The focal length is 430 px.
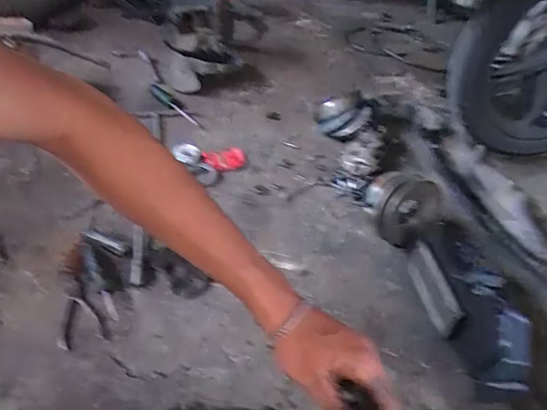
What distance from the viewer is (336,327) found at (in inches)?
14.51

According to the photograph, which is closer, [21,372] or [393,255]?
[21,372]

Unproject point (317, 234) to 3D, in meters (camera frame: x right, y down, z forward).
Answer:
(0.084, 0.056, 0.809)

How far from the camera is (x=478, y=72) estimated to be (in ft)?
3.247

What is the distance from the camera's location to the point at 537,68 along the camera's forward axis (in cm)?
85.1

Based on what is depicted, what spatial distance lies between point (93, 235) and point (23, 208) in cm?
14.4

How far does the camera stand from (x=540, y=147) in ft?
3.346

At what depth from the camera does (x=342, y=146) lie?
994 mm

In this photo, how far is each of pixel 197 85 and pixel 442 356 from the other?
2.816 feet

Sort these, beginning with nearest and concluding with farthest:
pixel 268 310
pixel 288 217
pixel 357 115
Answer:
pixel 268 310, pixel 288 217, pixel 357 115

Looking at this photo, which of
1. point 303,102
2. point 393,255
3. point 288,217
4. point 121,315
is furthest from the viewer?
point 303,102

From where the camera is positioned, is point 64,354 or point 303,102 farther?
point 303,102

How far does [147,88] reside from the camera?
1107 mm

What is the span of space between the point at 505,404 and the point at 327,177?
51.5cm

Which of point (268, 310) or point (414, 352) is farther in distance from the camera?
point (414, 352)

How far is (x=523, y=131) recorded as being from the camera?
1015 mm

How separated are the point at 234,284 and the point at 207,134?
2.323 feet

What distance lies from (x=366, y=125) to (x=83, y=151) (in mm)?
757

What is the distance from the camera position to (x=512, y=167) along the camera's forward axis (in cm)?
104.0

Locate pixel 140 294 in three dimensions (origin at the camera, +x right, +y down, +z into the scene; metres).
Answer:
(-0.208, 0.140, 0.665)

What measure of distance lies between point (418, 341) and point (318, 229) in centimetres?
27.0

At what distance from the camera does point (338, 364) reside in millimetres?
340

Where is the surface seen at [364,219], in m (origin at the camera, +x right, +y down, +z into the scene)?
(0.172, 0.028, 0.804)
